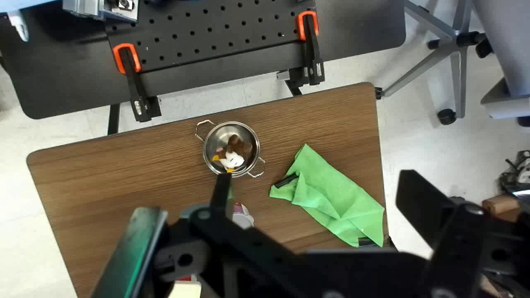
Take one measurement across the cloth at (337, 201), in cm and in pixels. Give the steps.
Physical span ≈ 10.9 cm
Edges: (320, 224), (353, 181)
Apparent span = √((353 - 320)² + (224 - 181)²) = 54 px
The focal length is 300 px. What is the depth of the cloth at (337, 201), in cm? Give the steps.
Depth = focal length × physical span / apparent span = 300 × 10.9 / 54 = 60.6 cm
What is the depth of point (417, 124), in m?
1.469
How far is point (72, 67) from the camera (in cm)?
44.9
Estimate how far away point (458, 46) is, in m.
1.083
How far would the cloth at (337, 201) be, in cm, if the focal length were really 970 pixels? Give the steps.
Depth = focal length × physical span / apparent span = 970 × 10.9 / 54 = 195.8 cm
